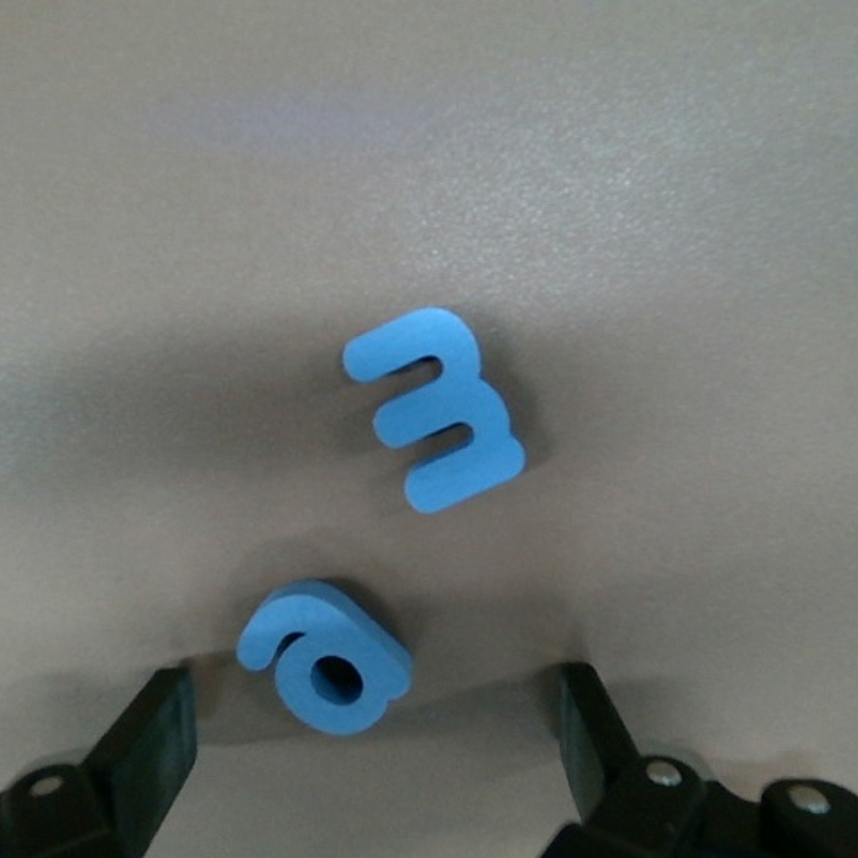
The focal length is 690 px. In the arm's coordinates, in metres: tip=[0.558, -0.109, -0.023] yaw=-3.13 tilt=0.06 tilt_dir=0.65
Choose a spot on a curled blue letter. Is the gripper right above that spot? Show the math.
Curled blue letter: at (340, 669)
Spot straight below the gripper: (377, 683)
Error right in the picture ≈ -0.005 m
Error up in the picture ≈ 0.013 m
Picture right, in the arm's axes = (cos(yaw), sin(yaw)) = (cos(-3.13), sin(-3.13)) = (-1.000, -0.012)
Picture up, in the arm's axes = (-sin(yaw), cos(yaw)) = (0.012, -1.000)
Move = error right × picture right + error up × picture up = -0.005 × (-1.000, -0.012) + 0.013 × (0.012, -1.000) = (0.005, -0.013) m
Target = tip + move = (0.558, -0.109) + (0.005, -0.013) = (0.563, -0.122) m
Distance to move = √(0.005² + (-0.013)²) = 0.014 m
Lined up (within 0.02 m)? 0.014 < 0.02, so yes
